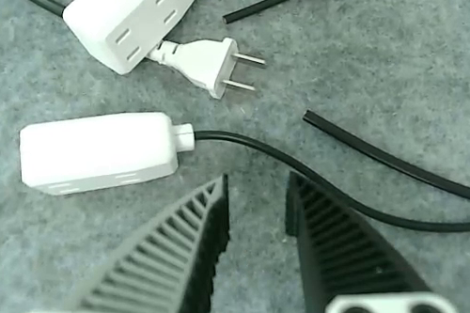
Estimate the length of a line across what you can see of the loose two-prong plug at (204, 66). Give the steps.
True size ≈ 2.1 cm
Opposite edges: (193, 84), (220, 40)
Size in the image = √((220 - 193)² + (84 - 40)²) = 52 px
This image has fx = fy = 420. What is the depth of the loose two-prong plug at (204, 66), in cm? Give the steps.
Depth = focal length × true size / size in the image = 420 × 2.1 / 52 = 17.0 cm
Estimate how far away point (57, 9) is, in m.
0.19
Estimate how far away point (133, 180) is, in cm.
16.1
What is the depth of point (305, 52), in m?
0.20
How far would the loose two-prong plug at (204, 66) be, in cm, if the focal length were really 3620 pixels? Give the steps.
Depth = focal length × true size / size in the image = 3620 × 2.1 / 52 = 146.2 cm
